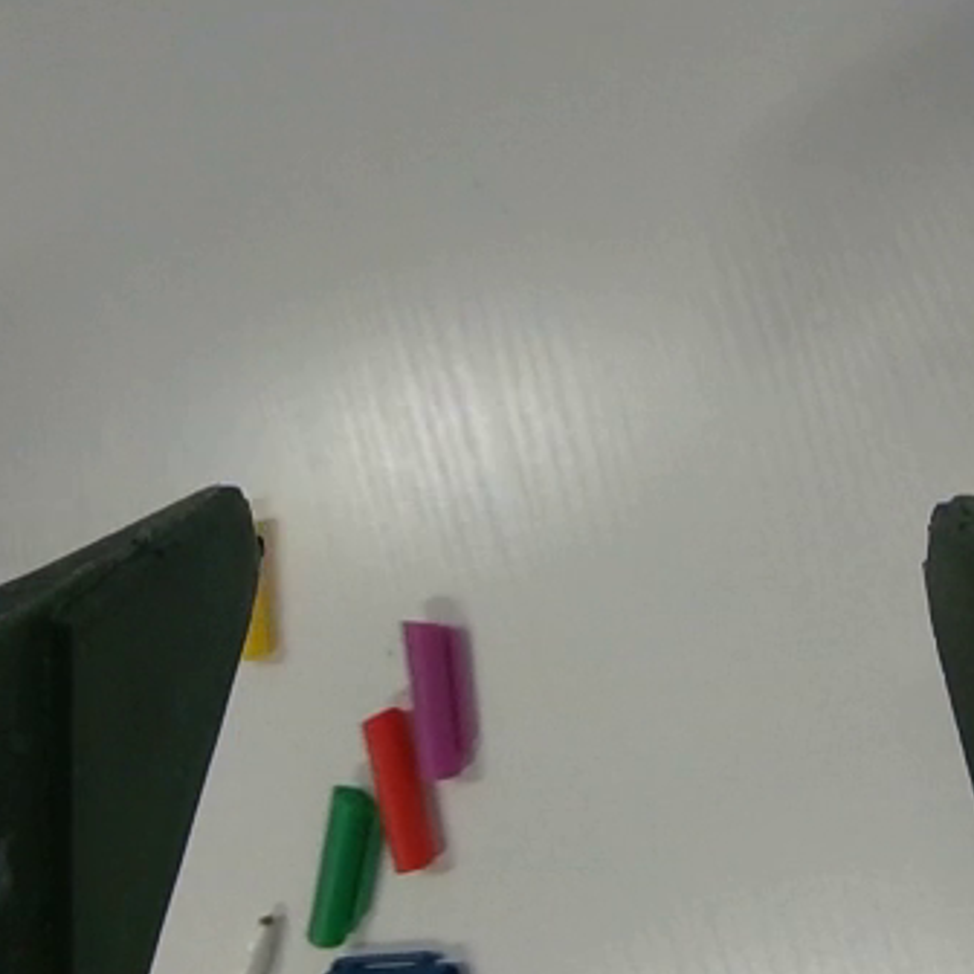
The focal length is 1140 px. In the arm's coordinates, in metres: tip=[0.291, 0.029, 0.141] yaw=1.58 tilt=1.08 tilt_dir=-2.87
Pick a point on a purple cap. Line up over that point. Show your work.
Purple cap: pixel (433, 644)
Spot straight below the gripper: (863, 515)
Error right in the image ≈ -0.113 m
Error up in the image ≈ -0.034 m
Image right, in the arm's axes = (cos(yaw), sin(yaw)) = (cos(1.58), sin(1.58)) = (-0.009, 1.000)
Image up, in the arm's axes = (-sin(yaw), cos(yaw)) = (-1.000, -0.009)
Move = error right × image right + error up × image up = -0.113 × (-0.009, 1.000) + (-0.034) × (-1.000, -0.009) = (0.035, -0.113) m
Goal = tip + move = (0.291, 0.029) + (0.035, -0.113) = (0.326, -0.084) m
Distance to move = √(0.035² + (-0.113)²) = 0.118 m
Already lined up (within 0.02 m)? 0.118 ≥ 0.02, so no
